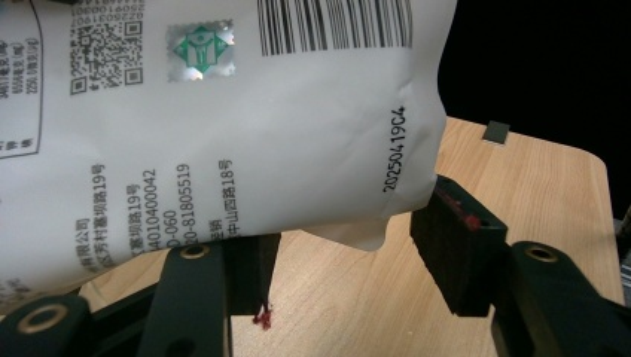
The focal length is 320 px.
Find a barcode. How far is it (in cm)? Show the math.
Position in the image: (302, 26)
Edge pixels: (259, 28), (411, 28)
Apparent span = 411 - 259 = 152 px
Actual span ≈ 2.8 cm
Depth = focal length · actual span / apparent span = 320 · 2.8 / 152 = 5.9 cm
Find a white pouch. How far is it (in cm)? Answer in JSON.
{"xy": [213, 119], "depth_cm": 5.5}
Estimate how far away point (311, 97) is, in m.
0.057
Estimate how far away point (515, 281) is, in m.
0.061
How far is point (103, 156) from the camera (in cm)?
5.4
